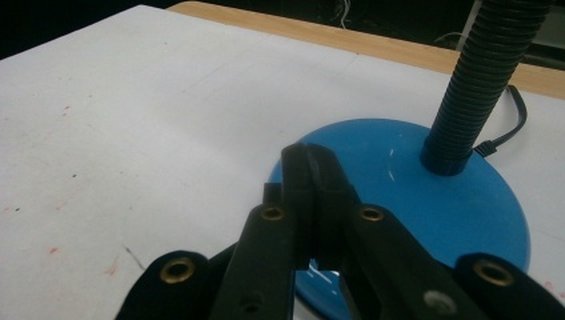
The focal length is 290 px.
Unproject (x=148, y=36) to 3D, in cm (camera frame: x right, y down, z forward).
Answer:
(-18.4, -16.9, 39.6)

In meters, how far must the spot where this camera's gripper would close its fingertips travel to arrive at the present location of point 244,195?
0.091

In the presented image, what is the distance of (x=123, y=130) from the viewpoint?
0.831 feet

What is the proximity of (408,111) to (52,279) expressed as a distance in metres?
0.274

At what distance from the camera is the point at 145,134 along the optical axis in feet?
0.812

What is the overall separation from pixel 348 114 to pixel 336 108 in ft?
0.041

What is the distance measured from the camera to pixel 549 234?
6.37 inches

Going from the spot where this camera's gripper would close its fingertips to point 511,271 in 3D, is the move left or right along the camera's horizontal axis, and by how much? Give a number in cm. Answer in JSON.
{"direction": "right", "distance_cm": 3.6}

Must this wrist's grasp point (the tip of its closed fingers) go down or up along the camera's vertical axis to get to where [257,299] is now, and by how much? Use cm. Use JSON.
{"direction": "down", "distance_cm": 1.7}

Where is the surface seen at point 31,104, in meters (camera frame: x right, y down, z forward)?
(-0.253, -0.055, 0.290)

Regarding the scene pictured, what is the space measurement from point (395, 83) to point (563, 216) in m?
0.163

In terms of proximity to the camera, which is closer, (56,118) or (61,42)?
(56,118)

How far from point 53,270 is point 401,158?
0.700 feet

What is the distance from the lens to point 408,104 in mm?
254

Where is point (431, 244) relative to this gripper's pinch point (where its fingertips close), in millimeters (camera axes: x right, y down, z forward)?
(61, 33, 22)

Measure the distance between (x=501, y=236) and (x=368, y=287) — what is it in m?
0.113

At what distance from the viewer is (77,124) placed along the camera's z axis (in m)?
0.262

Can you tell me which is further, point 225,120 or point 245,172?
point 225,120

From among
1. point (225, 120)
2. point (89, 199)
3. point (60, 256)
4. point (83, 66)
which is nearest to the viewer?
point (60, 256)

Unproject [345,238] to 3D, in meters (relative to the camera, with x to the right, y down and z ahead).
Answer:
(0.016, 0.019, 0.072)

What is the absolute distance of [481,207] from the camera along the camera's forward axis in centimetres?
14.7

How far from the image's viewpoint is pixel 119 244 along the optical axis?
17.4 centimetres

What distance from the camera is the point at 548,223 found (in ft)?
0.545

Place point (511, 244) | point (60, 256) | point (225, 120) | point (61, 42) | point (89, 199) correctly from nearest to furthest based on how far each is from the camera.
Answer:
point (511, 244) < point (60, 256) < point (89, 199) < point (225, 120) < point (61, 42)

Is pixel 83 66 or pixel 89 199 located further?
pixel 83 66

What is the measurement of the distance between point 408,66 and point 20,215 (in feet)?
1.155

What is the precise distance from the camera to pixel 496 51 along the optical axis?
0.384 feet
